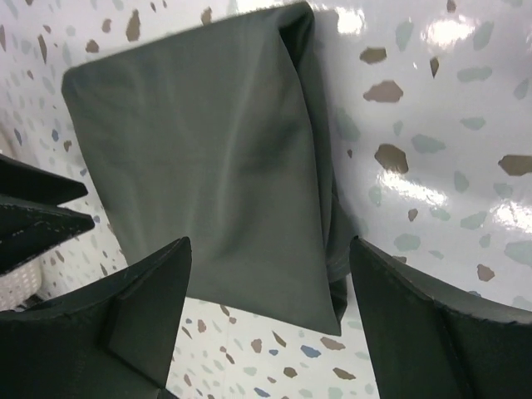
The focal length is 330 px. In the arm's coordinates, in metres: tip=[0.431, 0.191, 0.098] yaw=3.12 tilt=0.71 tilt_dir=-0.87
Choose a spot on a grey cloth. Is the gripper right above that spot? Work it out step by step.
Grey cloth: at (202, 126)
Spot straight below the gripper: (314, 208)
Gap right in the picture ≈ -0.089 m
Gap up in the picture ≈ 0.039 m
Picture right, in the arm's axes = (cos(yaw), sin(yaw)) = (cos(3.12), sin(3.12)) = (-1.000, 0.022)
Picture up, in the arm's axes = (-sin(yaw), cos(yaw)) = (-0.022, -1.000)
Move = gap right · picture right + gap up · picture up = -0.089 · (-1.000, 0.022) + 0.039 · (-0.022, -1.000) = (0.088, -0.041) m
Target = tip + move = (0.431, 0.191) + (0.088, -0.041) = (0.519, 0.150) m
Length of the move = √(0.088² + (-0.041)²) = 0.097 m
Lined up (within 0.02 m)? 0.097 ≥ 0.02, so no
